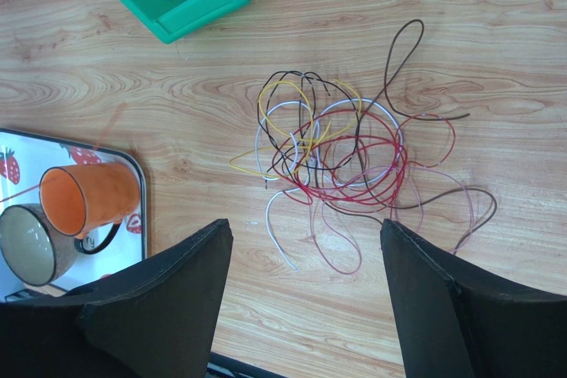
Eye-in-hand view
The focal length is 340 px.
Report the depth value at the strawberry-patterned tray located at (27, 153). Answer in millimetres.
Answer: 567 mm.
will need to grip the orange cup located at (90, 193), how wide is it
Answer in millimetres.
Answer: 83 mm.
what depth is the orange cup located at (90, 193) at
Answer in millimetres.
Answer: 414 mm.
